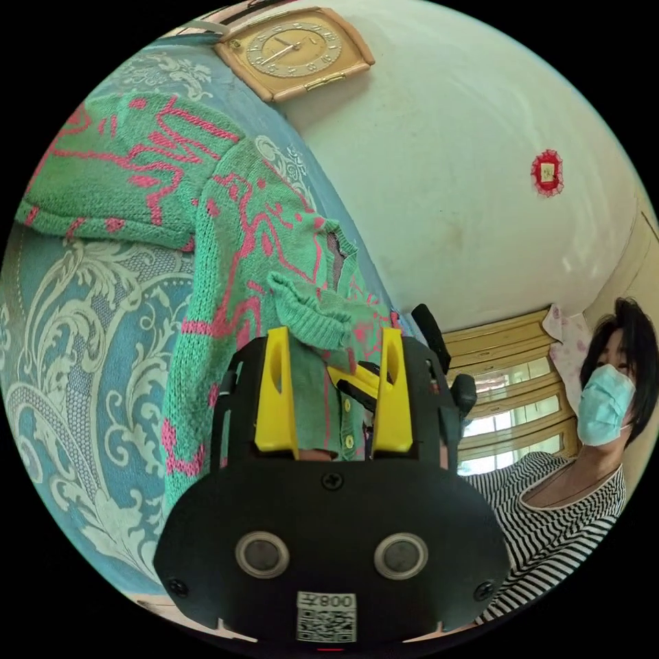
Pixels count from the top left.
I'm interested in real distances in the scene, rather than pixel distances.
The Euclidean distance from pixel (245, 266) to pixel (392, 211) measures 86.0 cm.
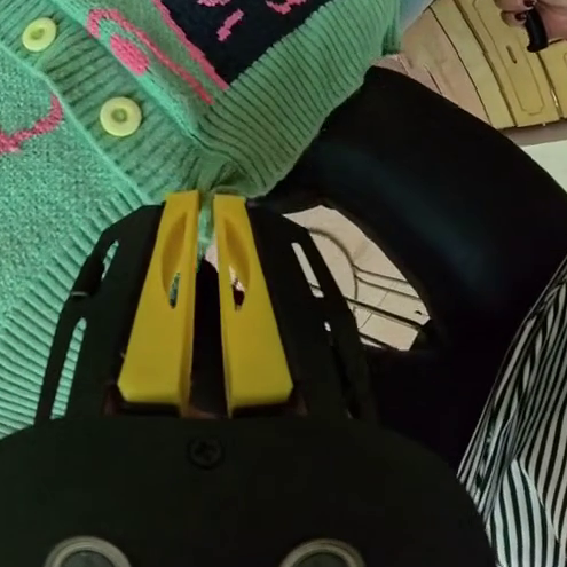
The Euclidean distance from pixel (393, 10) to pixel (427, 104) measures 9.8 cm.
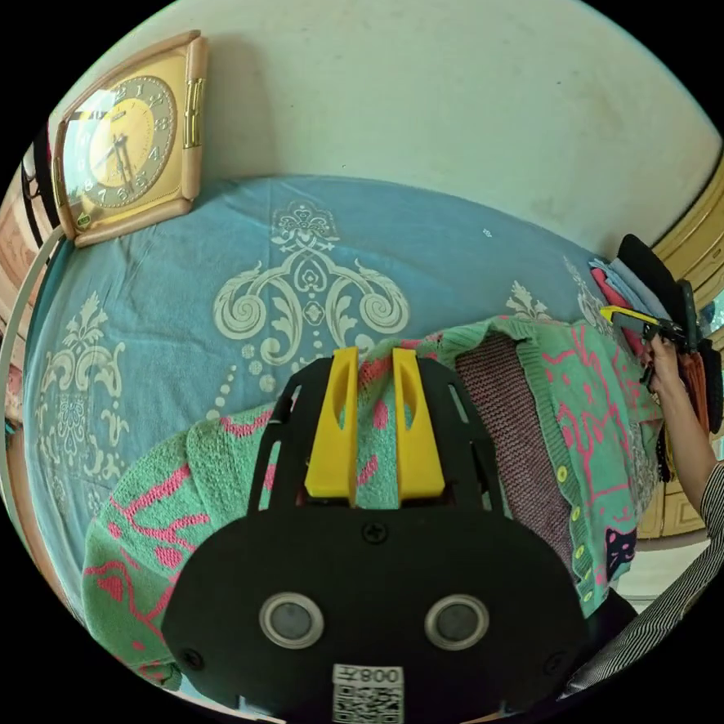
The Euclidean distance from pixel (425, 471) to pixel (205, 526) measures 23.3 cm.
